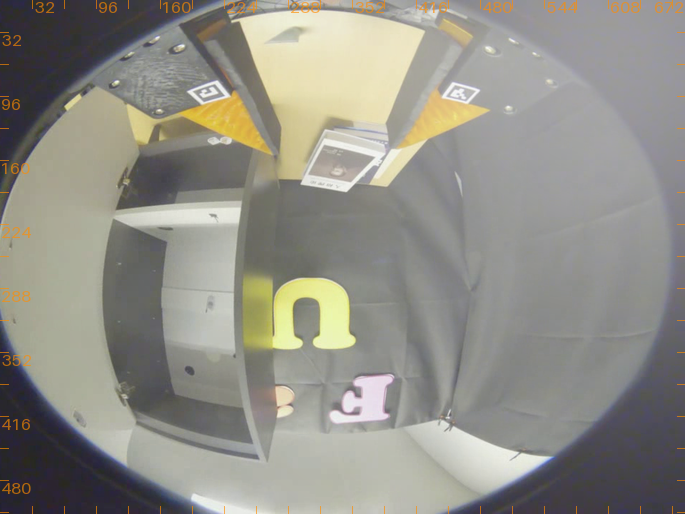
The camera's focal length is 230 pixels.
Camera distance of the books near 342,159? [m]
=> 0.259
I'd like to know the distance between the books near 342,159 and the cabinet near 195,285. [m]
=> 0.278
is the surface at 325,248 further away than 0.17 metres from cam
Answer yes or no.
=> yes
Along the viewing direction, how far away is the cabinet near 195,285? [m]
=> 0.274
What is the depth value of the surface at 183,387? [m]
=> 0.242
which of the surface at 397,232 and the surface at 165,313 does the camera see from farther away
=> surface at 397,232
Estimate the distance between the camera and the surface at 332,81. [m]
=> 0.175
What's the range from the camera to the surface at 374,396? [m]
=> 0.438
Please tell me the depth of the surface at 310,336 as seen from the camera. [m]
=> 0.395
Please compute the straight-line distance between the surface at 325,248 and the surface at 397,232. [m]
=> 0.141
